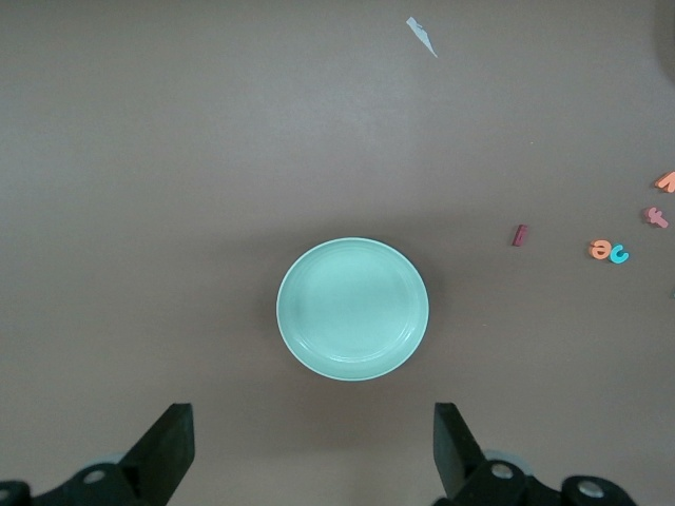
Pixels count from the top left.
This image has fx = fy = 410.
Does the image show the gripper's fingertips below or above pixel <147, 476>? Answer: above
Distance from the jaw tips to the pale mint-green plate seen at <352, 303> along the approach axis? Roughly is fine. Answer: 38 cm
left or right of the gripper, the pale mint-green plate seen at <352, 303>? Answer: right
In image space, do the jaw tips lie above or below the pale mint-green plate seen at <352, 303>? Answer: below
